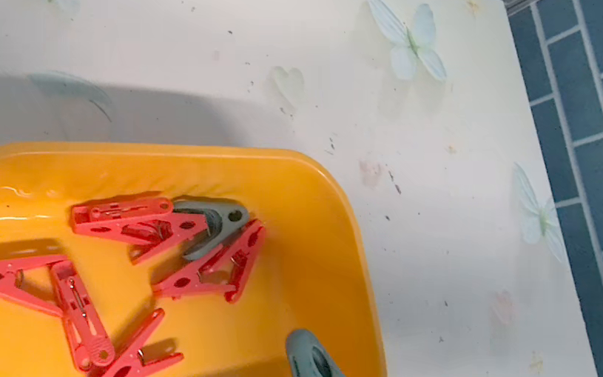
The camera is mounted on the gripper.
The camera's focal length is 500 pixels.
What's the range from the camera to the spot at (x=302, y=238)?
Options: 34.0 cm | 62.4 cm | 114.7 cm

34.0 cm

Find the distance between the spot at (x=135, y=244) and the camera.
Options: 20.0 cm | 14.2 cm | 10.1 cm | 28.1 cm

28.1 cm

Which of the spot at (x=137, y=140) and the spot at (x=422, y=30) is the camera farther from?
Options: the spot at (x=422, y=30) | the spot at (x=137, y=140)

the spot at (x=422, y=30)

